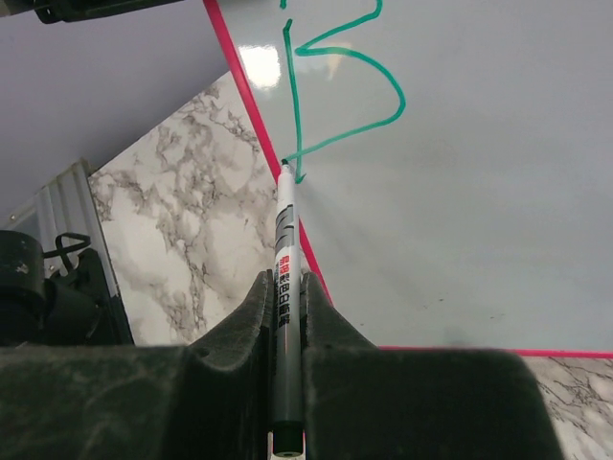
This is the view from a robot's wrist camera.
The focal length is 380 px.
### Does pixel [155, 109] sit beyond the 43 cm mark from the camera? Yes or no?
yes

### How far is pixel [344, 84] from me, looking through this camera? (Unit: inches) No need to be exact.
6 in from the camera.

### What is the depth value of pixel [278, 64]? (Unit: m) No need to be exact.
Somewhere near 0.16 m.

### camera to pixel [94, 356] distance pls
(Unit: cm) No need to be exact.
Close to 3 cm.

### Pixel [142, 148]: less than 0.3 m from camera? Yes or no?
no

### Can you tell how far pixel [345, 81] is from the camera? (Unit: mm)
Somewhere near 162 mm.

